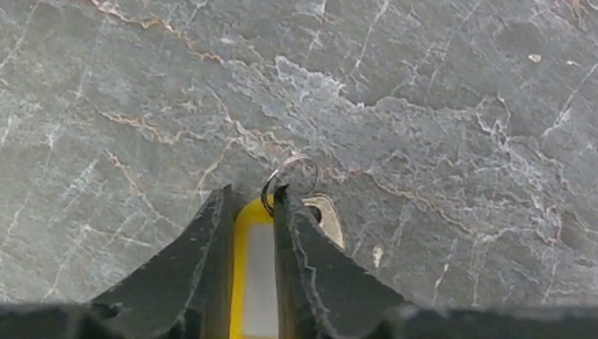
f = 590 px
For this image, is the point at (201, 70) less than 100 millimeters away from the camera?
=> No.
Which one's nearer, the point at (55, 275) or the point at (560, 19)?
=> The point at (55, 275).
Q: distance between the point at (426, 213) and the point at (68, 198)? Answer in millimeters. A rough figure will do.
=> Around 96 millimeters.
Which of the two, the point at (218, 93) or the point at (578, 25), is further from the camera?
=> The point at (578, 25).
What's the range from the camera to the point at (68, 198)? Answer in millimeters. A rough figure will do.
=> Around 146 millimeters.
